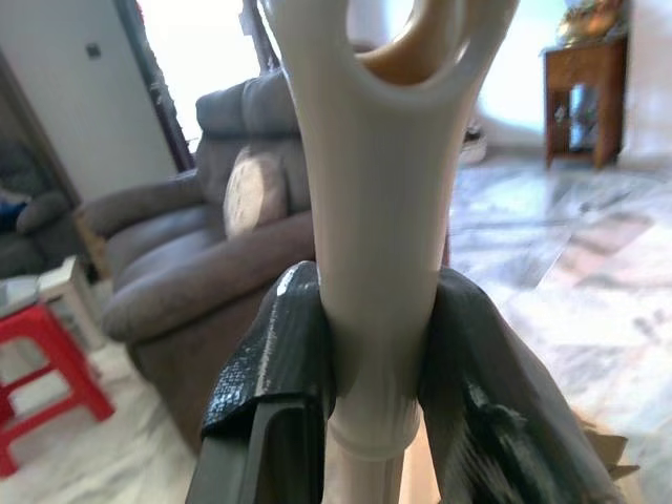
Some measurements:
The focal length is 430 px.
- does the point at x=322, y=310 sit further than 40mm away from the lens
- Yes.
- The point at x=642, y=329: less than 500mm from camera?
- No.
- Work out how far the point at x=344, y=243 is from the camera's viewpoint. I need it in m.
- The point at x=344, y=243 appears at a camera distance of 0.066m.
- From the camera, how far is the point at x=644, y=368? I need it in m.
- The point at x=644, y=368 lies at roughly 1.034m from the camera.
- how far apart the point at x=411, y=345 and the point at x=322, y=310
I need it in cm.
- A string stretched from the point at x=411, y=345 to the point at x=322, y=310 would measure 1.7cm.
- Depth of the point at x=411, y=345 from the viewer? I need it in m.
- From the lens, the point at x=411, y=345 is about 0.078m away.
